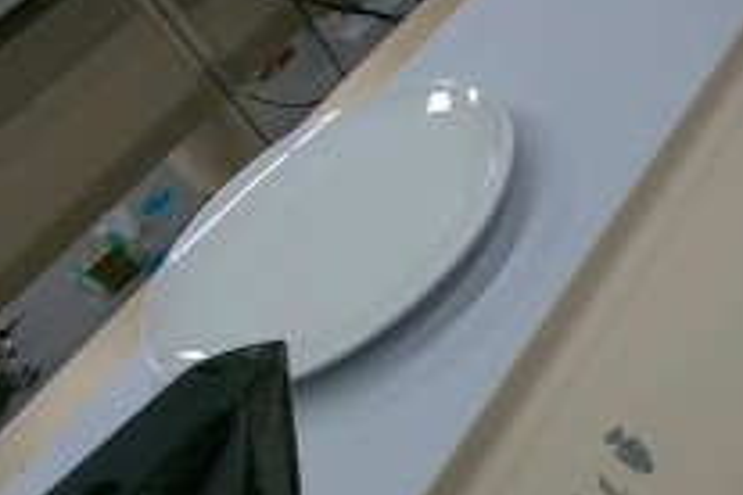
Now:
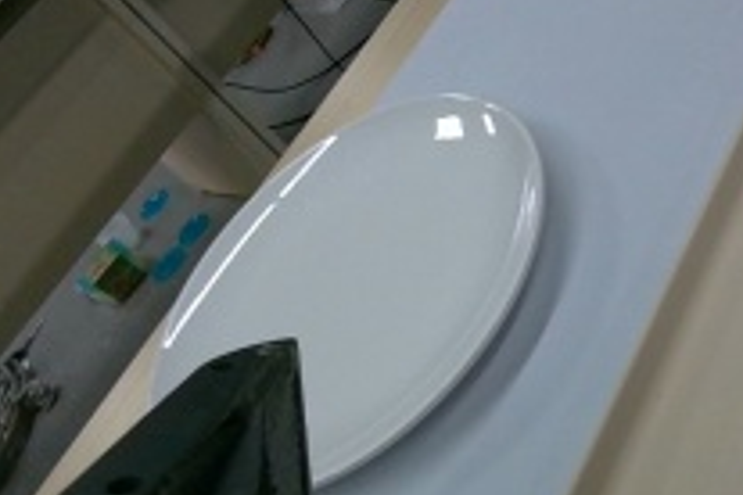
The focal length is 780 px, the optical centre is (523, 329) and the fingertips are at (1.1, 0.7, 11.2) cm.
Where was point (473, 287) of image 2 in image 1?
[440, 233]
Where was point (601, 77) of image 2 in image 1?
[577, 74]
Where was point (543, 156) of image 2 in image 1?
[517, 132]
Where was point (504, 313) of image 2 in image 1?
[461, 254]
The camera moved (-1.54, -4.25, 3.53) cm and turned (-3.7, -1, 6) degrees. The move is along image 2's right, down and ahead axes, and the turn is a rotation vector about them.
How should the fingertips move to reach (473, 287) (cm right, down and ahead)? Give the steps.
Match in image 1: (440, 233)
Lens distortion: small
Without the rotation = (440, 233) rotated by (3.7, 1, -6) degrees = (441, 190)
Shift in y = 190 − 287 = -97 px
Pixels from centre = 190 − 329 = -139 px
Depth = (focal length × move down − pixels from centre × move ahead) ÷ shift = (780 × (-4.25) − (-139) × 3.53) ÷ (-97) = (-3315 − (-490.67)) ÷ (-97) = -2824.33 ÷ (-97) = 29.1 cm
Right of the camera = (x − centre x) × depth ÷ focal length = (473 − 523) × 29.1 ÷ 780 = -1.9 cm
Down from the camera = (y − centre y) × depth ÷ focal length = (287 − 329) × 29.1 ÷ 780 = -1.6 cm
From the fingertips = (right, down, depth) − fingertips = (-1.9, -1.6, 29.1) − (1.1, 0.7, 11.2) = (-3.0, -2.3, 17.9) cm
Would closing now pinch that exact spot? no
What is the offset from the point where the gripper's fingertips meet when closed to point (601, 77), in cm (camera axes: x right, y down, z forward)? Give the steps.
Match in image 1: (577, 74)
Lens distortion: small
Without the rotation = (577, 74) rotated by (3.7, 1, -6) degrees = (562, 12)
Shift in y = 12 − 77 = -65 px
Pixels from centre = 12 − 329 = -317 px
Depth = (focal length × move down − pixels from centre × move ahead) ÷ shift = (780 × (-4.25) − (-317) × 3.53) ÷ (-65) = (-3315 − (-1119.01)) ÷ (-65) = -2195.99 ÷ (-65) = 33.8 cm
Right of the camera = (x − centre x) × depth ÷ focal length = (601 − 523) × 33.8 ÷ 780 = 3.4 cm
Down from the camera = (y − centre y) × depth ÷ focal length = (77 − 329) × 33.8 ÷ 780 = -10.9 cm
From the fingertips = (right, down, depth) − fingertips = (3.4, -10.9, 33.8) − (1.1, 0.7, 11.2) = (2.3, -11.6, 22.6) cm
Would closing now pinch that exact spot? no
